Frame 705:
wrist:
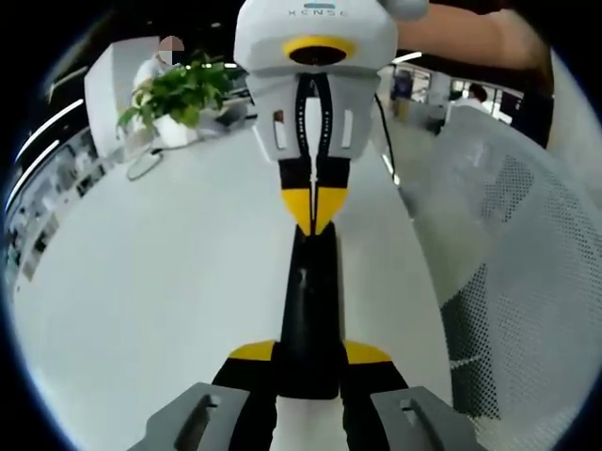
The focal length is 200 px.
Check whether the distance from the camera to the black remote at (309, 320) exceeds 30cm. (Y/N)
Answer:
N.
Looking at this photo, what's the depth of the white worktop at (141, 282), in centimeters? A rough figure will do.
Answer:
16cm.
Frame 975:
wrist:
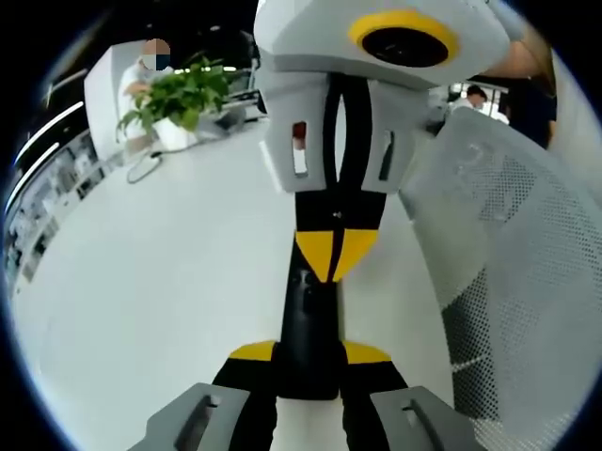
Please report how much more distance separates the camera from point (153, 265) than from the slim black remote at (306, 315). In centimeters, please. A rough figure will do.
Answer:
4cm.
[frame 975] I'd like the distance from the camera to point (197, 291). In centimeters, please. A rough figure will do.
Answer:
16cm.
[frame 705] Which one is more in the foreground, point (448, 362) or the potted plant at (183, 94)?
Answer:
Point (448, 362).
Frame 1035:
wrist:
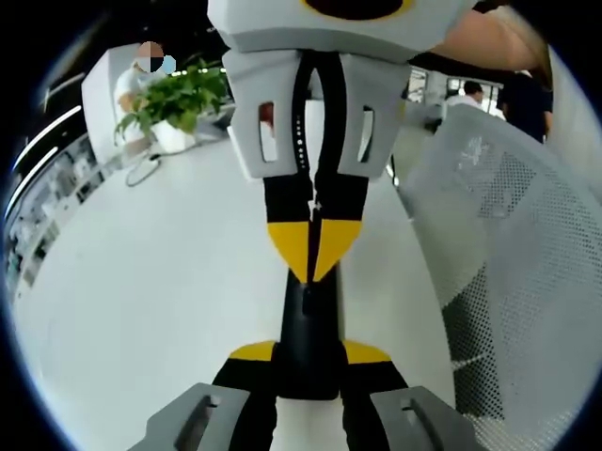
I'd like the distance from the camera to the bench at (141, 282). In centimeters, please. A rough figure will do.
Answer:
16cm.
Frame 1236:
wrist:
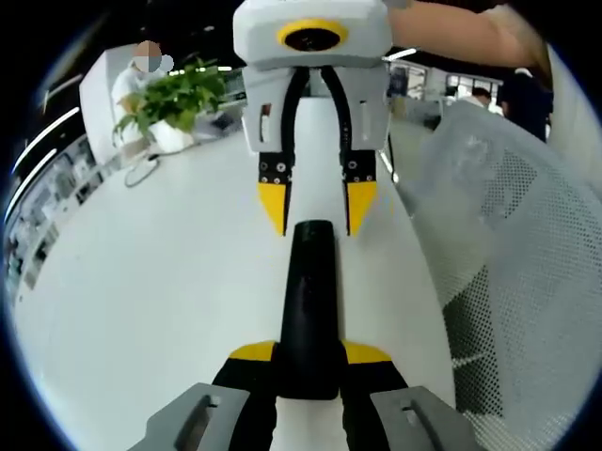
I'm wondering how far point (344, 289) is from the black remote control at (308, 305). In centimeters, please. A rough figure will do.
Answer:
4cm.
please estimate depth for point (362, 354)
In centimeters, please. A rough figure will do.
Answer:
8cm.
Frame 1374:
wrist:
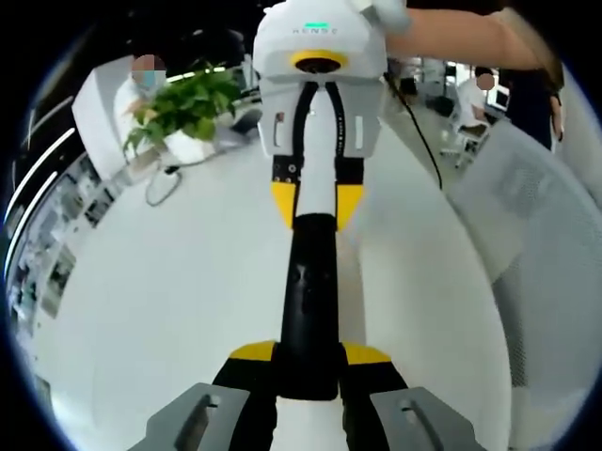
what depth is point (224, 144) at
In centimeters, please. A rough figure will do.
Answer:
47cm.
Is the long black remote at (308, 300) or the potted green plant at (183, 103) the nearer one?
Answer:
The long black remote.
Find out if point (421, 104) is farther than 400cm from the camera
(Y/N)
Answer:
N.
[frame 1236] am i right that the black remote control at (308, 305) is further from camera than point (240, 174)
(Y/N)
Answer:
N.
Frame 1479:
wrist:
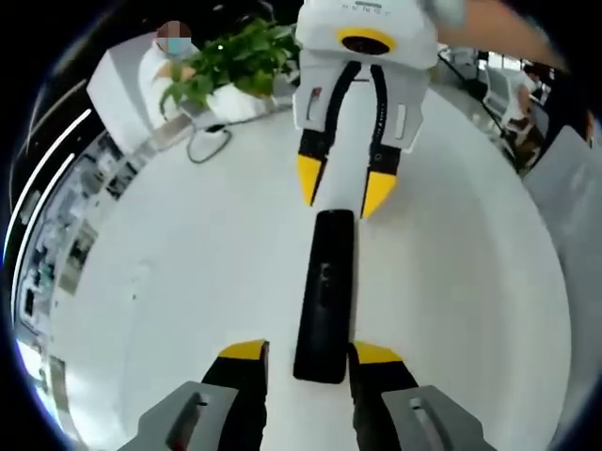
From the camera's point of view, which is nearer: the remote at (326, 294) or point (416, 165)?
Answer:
The remote at (326, 294).
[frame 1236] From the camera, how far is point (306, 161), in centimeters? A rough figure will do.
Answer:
32cm.
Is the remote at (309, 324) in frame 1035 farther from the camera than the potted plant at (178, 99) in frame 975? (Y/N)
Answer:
N.
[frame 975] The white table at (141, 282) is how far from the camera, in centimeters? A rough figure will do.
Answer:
16cm.
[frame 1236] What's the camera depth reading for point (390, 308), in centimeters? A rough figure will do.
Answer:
14cm.
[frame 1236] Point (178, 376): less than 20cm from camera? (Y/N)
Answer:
Y.
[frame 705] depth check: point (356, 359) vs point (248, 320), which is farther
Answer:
Point (248, 320).
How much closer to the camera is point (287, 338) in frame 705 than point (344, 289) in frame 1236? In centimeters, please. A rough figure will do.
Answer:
3cm.
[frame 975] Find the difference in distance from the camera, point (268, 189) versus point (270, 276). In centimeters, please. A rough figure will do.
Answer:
10cm.
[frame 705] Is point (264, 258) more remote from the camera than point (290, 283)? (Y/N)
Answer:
Y.
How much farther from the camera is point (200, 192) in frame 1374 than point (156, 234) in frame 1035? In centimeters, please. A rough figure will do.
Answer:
15cm.
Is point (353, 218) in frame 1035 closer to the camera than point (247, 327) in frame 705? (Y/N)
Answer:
Y.
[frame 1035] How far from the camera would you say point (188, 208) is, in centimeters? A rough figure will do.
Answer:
25cm.
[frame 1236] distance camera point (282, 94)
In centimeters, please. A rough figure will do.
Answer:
10cm.
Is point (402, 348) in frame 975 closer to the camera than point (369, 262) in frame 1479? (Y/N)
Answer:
Y.
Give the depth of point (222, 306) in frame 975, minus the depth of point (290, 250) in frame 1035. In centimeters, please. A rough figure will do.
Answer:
4cm.
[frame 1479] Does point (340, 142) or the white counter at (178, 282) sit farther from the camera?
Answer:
Point (340, 142).
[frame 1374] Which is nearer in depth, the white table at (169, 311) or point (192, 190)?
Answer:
The white table at (169, 311).
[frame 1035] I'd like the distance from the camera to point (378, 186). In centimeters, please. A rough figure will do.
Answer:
26cm.
